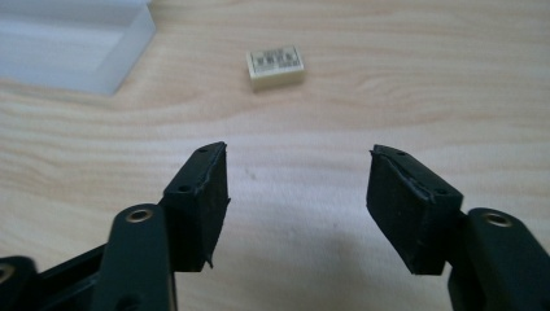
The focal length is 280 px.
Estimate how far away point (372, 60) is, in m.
0.18
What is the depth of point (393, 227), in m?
0.08
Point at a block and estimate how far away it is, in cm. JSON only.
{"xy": [275, 65], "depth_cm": 16.9}
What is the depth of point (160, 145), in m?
0.16
